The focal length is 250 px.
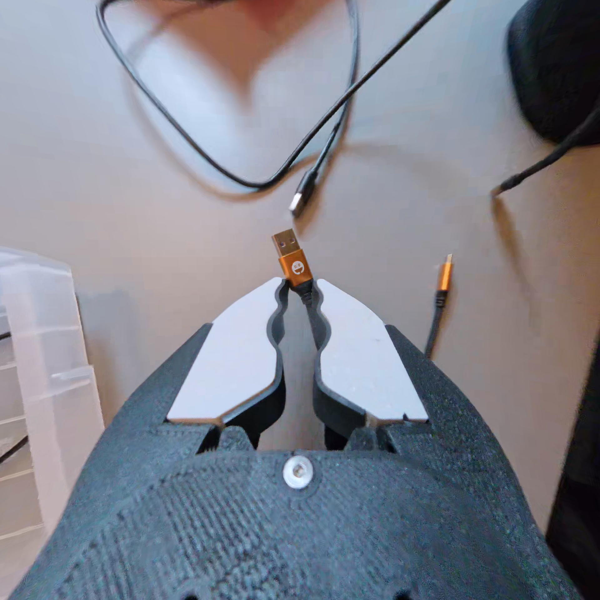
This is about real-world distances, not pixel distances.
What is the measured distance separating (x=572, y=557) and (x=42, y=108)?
566 millimetres

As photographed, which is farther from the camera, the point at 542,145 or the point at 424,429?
the point at 542,145

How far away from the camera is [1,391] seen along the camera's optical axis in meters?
0.166

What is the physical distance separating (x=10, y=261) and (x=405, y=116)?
0.885 feet

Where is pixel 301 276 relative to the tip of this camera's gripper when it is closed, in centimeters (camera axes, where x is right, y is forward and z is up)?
(0.1, -0.7, 0.4)

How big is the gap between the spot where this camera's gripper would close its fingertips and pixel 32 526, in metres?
0.230

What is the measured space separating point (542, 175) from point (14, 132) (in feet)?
1.312

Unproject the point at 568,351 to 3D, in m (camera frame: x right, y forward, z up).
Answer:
(0.210, 0.197, -0.040)

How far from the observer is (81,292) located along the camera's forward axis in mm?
176

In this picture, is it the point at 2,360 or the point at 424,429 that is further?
the point at 2,360

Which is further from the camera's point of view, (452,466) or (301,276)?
(301,276)

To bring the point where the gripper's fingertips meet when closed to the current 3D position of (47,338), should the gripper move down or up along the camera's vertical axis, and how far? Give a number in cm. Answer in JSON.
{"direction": "down", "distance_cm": 2.9}

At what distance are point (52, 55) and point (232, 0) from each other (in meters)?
0.139

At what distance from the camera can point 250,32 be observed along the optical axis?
0.195m

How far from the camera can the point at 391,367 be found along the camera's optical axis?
7.8 centimetres

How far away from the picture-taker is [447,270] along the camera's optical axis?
0.189 metres

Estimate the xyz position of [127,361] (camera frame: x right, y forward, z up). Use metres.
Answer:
(-0.119, 0.174, -0.042)

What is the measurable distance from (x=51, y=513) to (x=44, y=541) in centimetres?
8.2

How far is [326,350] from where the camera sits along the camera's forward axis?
8.3 cm

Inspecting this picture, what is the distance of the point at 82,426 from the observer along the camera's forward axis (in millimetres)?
135

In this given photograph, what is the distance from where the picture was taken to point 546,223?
0.663 feet

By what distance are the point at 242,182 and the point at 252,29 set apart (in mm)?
125

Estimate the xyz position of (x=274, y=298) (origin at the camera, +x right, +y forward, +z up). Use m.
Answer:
(-0.011, 0.109, 0.001)

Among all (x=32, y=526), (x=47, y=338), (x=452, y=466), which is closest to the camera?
(x=452, y=466)

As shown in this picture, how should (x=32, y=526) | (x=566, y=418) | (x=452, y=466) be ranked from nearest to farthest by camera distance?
(x=452, y=466) → (x=32, y=526) → (x=566, y=418)

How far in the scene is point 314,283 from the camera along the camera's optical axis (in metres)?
0.122

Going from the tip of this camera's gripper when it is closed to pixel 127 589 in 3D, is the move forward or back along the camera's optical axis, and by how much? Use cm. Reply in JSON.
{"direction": "back", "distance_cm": 10.7}
